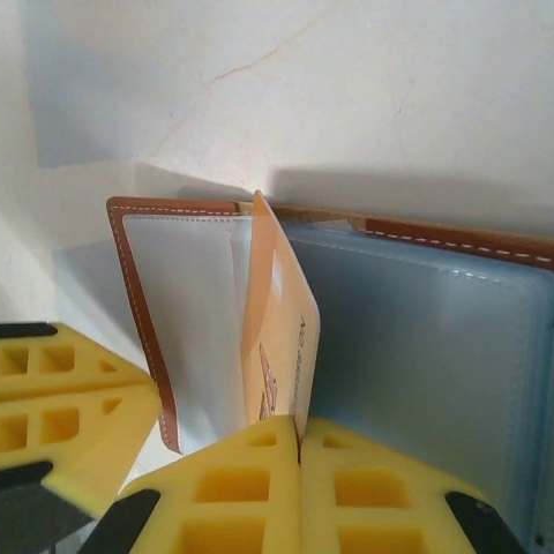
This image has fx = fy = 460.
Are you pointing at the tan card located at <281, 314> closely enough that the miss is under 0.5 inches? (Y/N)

N

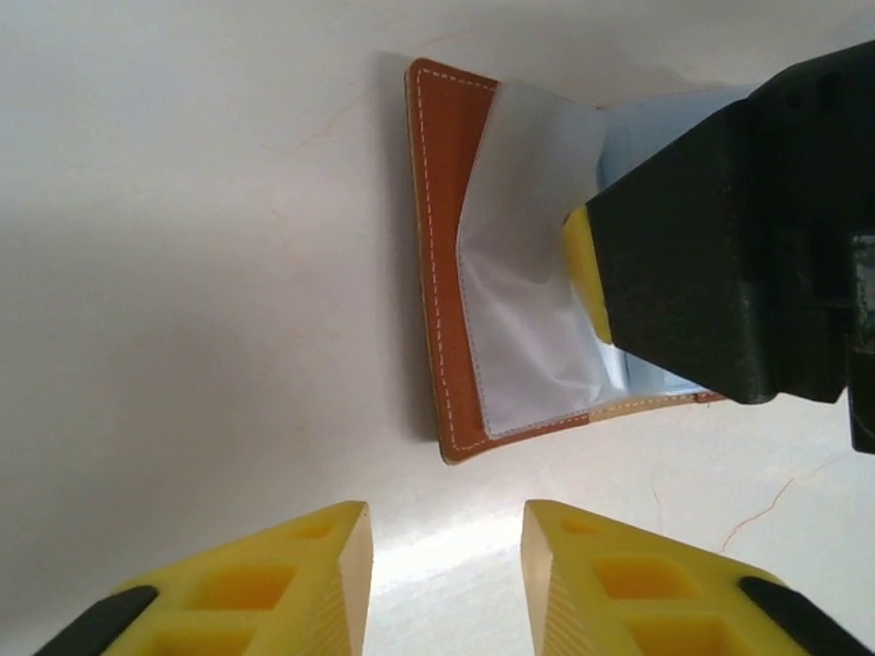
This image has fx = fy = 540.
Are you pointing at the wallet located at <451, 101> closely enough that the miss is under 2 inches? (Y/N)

N

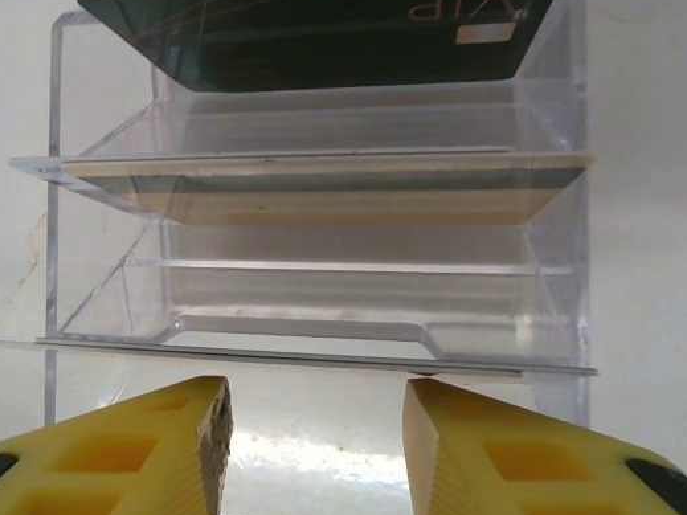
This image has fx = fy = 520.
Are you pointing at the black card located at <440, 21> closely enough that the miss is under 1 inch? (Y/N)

N

